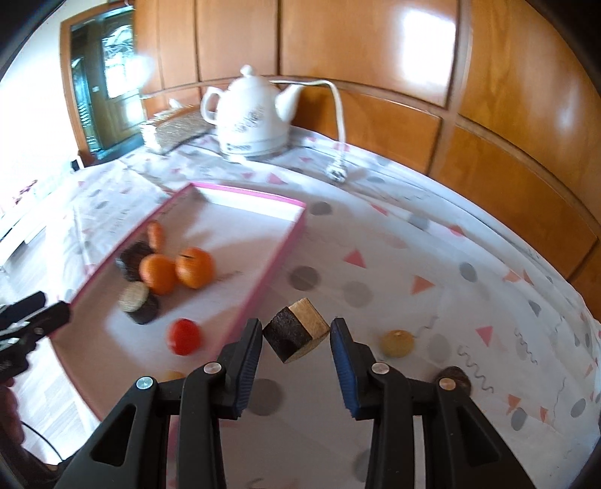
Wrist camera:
Please compare the pink-rimmed tray seen at (277, 260) and the red tomato seen at (183, 336) and say which is nearer to the camera. Answer in a sentence.
The red tomato is closer to the camera.
I want to know how far the small yellow fruit seen at (396, 342) is from the camera. Tell me briefly.
About 17.3 centimeters from the camera.
Of the spot at pixel (163, 264) and the spot at pixel (287, 143), which is a longer way from the camera? Tell me briefly.
Looks like the spot at pixel (287, 143).
